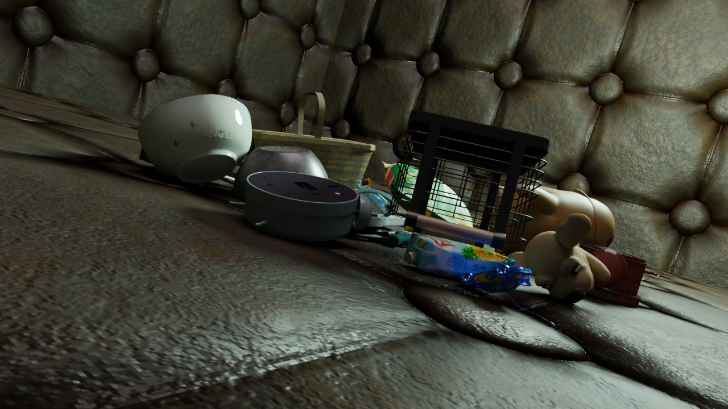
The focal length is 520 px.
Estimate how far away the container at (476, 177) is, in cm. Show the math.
Opposite edges: (393, 148), (539, 184)
Physical size ≈ 19.4 cm
Size in pixels = √((539 - 393)² + (184 - 148)²) = 150 px
Distance = focal length × physical size / size in pixels = 520 × 19.4 / 150 = 67.3 cm
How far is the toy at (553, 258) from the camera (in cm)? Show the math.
Opposite edges: (518, 265), (587, 216)
Physical size ≈ 10.5 cm
Size in pixels = √((587 - 518)² + (265 - 216)²) = 85 px
Distance = focal length × physical size / size in pixels = 520 × 10.5 / 85 = 64.2 cm
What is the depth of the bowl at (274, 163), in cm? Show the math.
Opposite edges: (233, 190), (324, 168)
Physical size ≈ 13.7 cm
Size in pixels = √((324 - 233)² + (190 - 168)²) = 94 px
Distance = focal length × physical size / size in pixels = 520 × 13.7 / 94 = 75.8 cm
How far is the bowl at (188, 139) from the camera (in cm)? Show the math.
Opposite edges: (138, 138), (251, 138)
Physical size ≈ 15.7 cm
Size in pixels = 251 - 138 = 113 px
Distance = focal length × physical size / size in pixels = 520 × 15.7 / 113 = 72.2 cm
